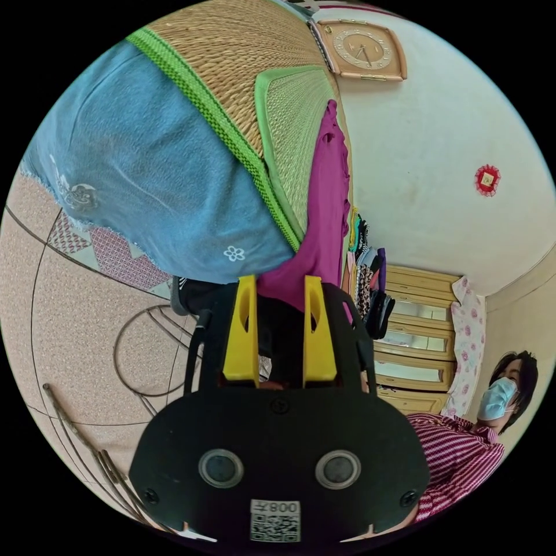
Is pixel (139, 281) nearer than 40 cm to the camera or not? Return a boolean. false
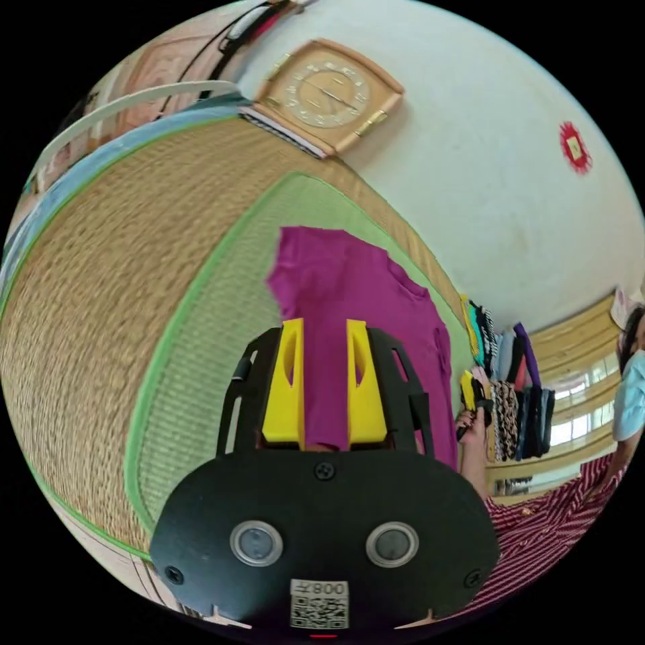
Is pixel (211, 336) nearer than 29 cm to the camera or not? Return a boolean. true
